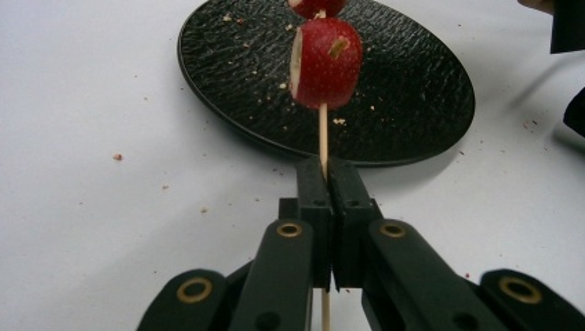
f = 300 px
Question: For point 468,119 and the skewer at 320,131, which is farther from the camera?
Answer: point 468,119

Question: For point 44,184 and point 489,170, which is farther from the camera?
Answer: point 489,170

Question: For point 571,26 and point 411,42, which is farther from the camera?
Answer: point 411,42

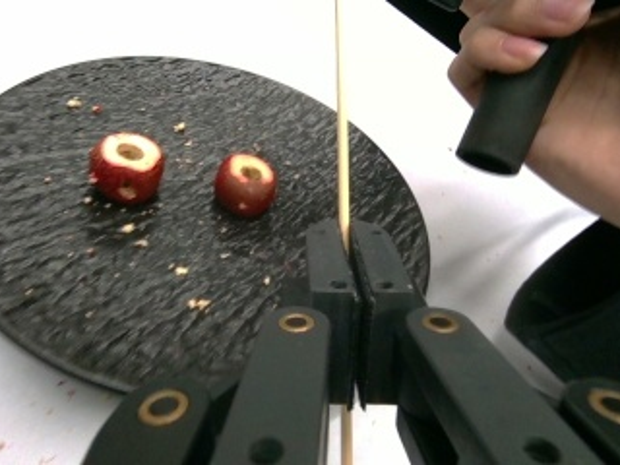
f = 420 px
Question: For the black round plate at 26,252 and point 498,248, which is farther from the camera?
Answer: point 498,248

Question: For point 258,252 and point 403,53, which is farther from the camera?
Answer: point 403,53

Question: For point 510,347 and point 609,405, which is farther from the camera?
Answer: point 510,347

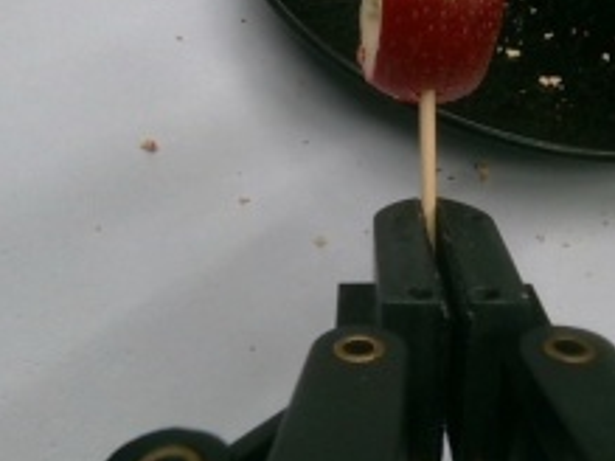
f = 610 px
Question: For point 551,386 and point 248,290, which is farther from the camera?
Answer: point 248,290

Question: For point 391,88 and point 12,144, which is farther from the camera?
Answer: point 12,144

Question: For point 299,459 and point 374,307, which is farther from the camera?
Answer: point 374,307

